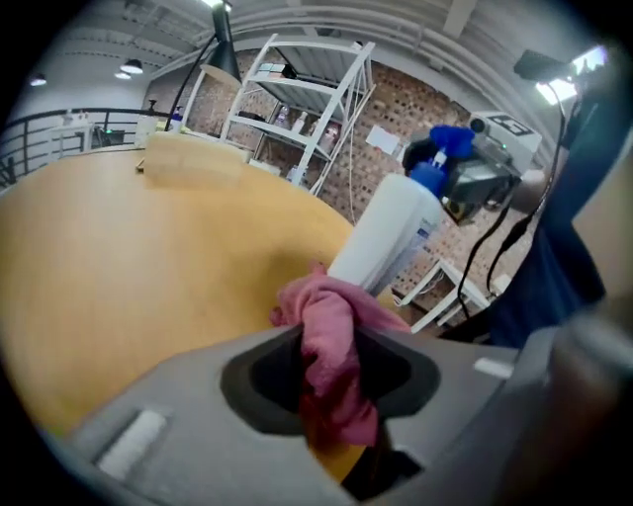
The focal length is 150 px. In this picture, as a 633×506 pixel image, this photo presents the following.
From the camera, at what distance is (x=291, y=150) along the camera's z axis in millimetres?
1481

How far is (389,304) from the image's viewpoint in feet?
0.721

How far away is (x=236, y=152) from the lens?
0.304 meters

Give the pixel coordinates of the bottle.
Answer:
[388,242]

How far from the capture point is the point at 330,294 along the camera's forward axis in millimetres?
98

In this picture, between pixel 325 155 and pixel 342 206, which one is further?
pixel 342 206

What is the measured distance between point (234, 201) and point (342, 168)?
143.6 cm

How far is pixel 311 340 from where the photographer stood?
80mm

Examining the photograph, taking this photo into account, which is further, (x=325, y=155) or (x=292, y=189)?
(x=325, y=155)

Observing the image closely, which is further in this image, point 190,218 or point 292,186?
point 292,186

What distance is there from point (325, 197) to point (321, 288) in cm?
159.4

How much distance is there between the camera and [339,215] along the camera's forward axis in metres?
0.542

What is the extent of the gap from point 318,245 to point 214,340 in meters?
0.216

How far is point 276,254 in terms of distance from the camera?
19.4cm

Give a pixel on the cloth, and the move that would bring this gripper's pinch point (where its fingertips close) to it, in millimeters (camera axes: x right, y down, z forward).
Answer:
(331, 331), offset (-2, -5, -27)

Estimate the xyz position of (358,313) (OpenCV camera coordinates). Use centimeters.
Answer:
(2.5, 4.3, 9.7)

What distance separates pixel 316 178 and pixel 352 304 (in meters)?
1.638

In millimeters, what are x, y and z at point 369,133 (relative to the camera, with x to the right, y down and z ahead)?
(466, -1173, 1223)

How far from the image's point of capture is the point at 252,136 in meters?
1.519
